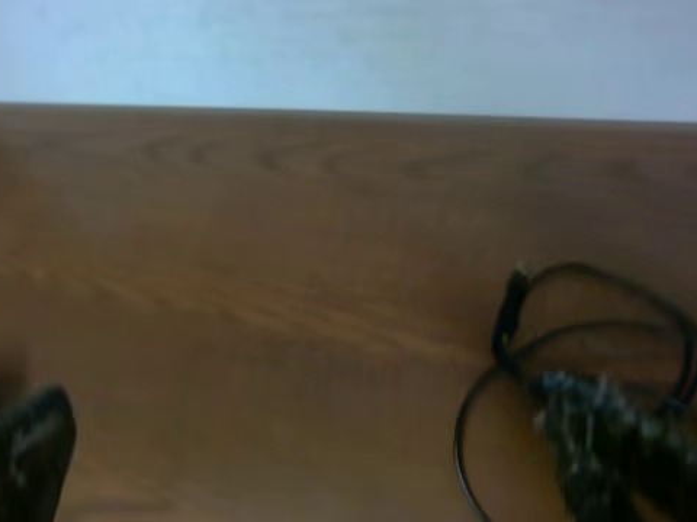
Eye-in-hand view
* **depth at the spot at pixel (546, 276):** 48.1 centimetres
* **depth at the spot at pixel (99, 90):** 76.1 centimetres
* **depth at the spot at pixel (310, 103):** 67.8 centimetres
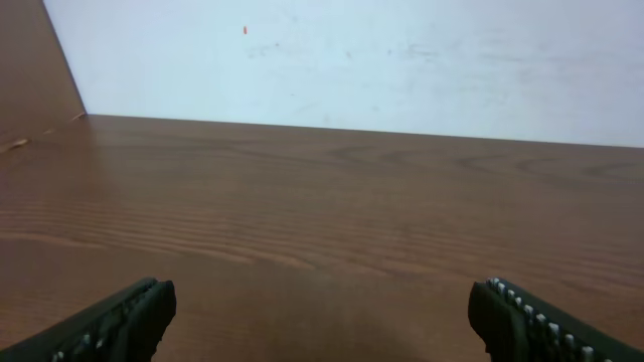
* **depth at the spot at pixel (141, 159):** 50.7 centimetres
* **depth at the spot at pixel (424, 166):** 50.1 centimetres
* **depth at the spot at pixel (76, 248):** 34.1 centimetres
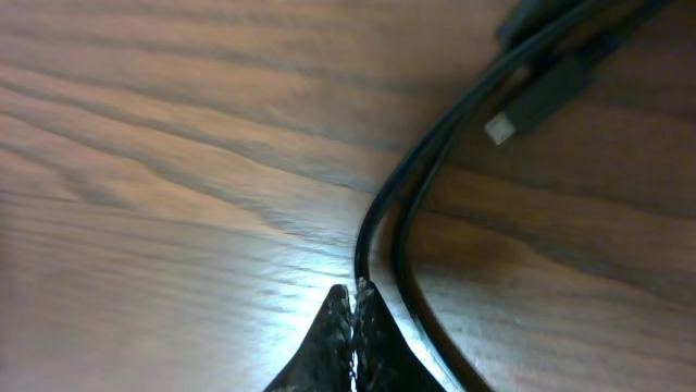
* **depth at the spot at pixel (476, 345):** 11.2 centimetres
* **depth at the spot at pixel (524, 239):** 10.6 centimetres
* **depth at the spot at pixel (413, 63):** 11.0 centimetres
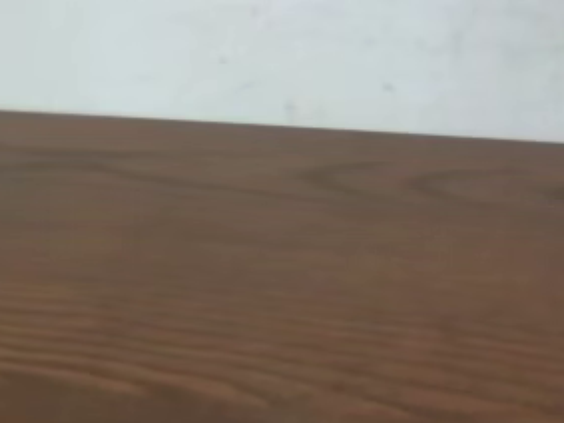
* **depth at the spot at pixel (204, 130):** 61.1 centimetres
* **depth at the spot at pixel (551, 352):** 35.6 centimetres
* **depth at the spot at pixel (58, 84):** 63.1 centimetres
